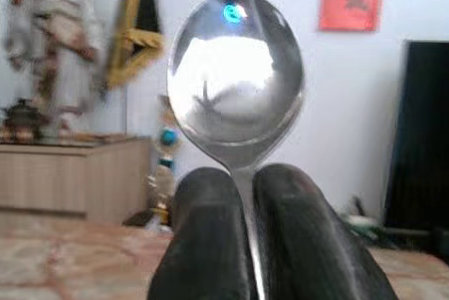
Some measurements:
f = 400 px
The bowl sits 11.6 cm from the camera.
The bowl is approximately 4.4 cm in width.
